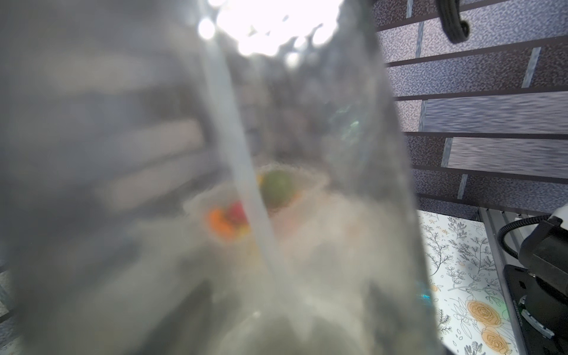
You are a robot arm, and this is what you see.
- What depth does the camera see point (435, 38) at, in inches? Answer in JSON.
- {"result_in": 18.8}
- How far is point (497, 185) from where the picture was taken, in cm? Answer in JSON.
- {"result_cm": 50.9}
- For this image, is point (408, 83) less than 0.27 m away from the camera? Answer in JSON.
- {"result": false}
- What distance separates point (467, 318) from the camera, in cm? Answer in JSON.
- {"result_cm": 30.9}
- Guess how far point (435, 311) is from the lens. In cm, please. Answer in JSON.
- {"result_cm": 34.5}
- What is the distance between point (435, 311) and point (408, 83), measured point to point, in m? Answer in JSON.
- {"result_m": 0.500}
